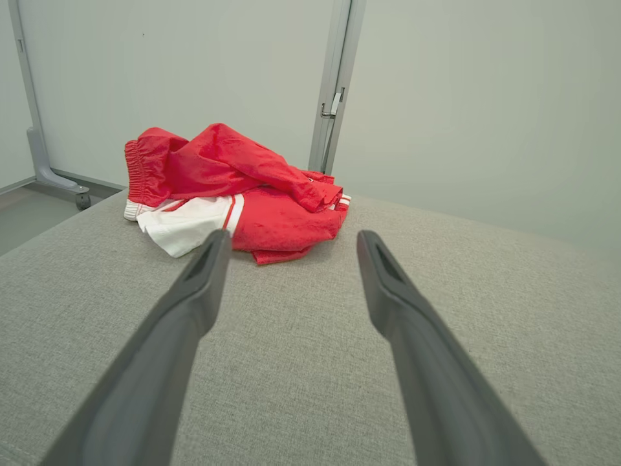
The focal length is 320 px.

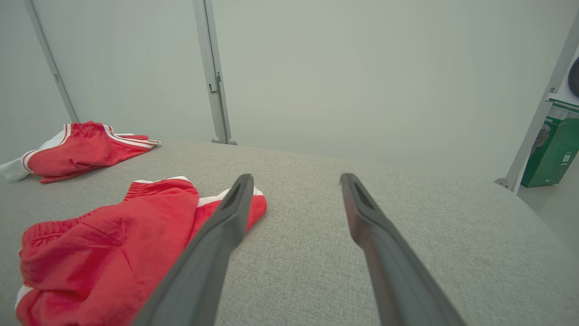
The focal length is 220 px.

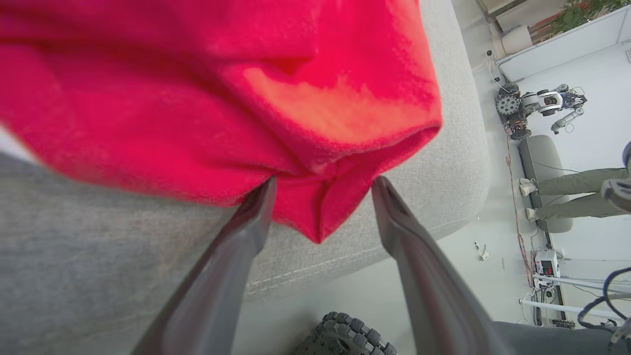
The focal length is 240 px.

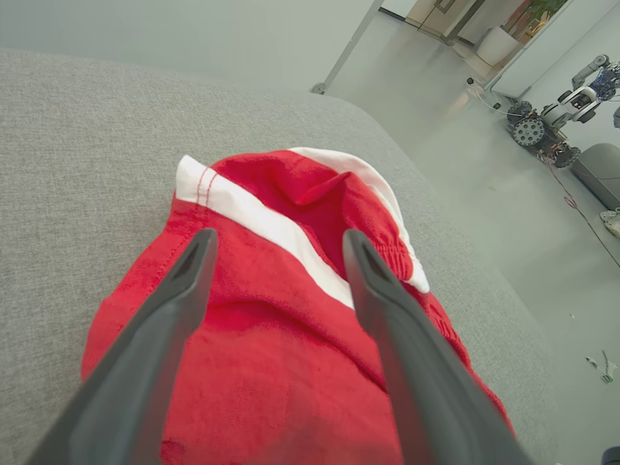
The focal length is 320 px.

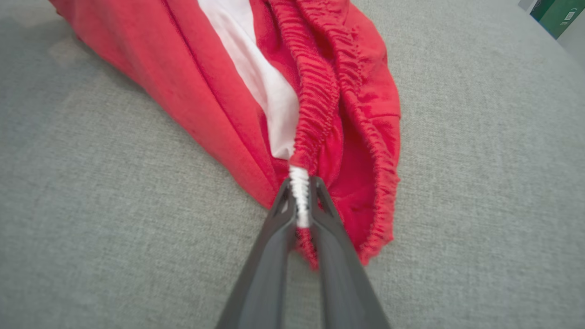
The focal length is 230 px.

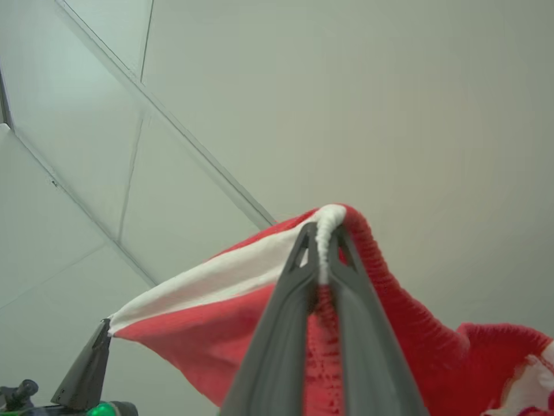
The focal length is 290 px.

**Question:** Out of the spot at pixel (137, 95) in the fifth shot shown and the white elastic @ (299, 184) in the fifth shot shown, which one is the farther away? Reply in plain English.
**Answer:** The spot at pixel (137, 95) in the fifth shot shown is further.

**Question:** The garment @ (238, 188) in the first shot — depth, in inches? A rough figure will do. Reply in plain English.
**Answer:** Roughly 14 in.

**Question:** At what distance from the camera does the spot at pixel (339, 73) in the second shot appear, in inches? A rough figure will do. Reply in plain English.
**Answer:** The camera is 26 in from the spot at pixel (339, 73) in the second shot.

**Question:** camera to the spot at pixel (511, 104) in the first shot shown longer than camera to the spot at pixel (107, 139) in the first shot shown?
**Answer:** no

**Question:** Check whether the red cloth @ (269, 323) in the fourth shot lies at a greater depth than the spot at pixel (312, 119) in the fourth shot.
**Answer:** no

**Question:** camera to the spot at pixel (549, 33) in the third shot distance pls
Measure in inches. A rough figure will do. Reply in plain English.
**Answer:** 119 in or so.

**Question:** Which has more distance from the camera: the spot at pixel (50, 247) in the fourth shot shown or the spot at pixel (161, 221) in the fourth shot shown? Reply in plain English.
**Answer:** Looks like the spot at pixel (161, 221) in the fourth shot shown.

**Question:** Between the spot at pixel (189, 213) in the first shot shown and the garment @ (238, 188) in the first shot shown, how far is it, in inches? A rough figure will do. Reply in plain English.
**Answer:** Roughly 3 in in a straight line.

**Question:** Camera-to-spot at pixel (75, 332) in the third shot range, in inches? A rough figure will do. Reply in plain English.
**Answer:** About 3 in from the camera.

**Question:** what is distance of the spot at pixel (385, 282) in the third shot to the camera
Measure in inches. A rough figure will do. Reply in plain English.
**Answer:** Roughly 27 in from the viewpoint.

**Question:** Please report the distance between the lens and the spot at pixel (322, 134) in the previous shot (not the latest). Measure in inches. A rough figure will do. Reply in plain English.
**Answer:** 4 in.

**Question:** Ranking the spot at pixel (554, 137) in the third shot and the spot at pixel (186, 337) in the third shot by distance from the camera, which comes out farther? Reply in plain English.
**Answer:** That would be the spot at pixel (554, 137) in the third shot.

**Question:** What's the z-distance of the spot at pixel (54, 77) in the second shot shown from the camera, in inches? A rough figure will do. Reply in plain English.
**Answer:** Depth: 42 in.

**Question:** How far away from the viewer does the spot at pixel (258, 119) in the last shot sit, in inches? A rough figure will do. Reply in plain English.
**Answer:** 24 in or so.

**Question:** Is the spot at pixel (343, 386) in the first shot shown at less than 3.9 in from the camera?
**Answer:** no

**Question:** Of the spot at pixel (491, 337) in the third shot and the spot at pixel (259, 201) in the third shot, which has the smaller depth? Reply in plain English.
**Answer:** Closer: the spot at pixel (491, 337) in the third shot

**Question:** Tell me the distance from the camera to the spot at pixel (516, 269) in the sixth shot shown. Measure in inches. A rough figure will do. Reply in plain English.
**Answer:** Somewhere near 17 in.

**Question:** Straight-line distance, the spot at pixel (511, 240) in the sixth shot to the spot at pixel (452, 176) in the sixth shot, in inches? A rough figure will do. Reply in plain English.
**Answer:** Around 6 in, point to point.

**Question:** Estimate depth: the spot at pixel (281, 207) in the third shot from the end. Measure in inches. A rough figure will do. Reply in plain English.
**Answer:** Roughly 8 in from the viewpoint.

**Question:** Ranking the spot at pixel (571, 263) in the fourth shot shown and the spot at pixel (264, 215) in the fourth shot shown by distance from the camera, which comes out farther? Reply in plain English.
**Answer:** The spot at pixel (571, 263) in the fourth shot shown, it's more distant.

